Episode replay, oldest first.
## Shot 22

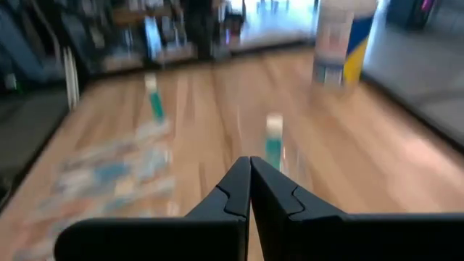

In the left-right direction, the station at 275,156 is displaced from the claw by 53 millimetres to the right.
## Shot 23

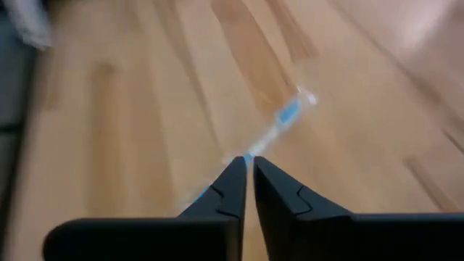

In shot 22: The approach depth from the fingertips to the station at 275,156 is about 202 millimetres.
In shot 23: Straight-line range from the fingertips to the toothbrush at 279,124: 114 millimetres.
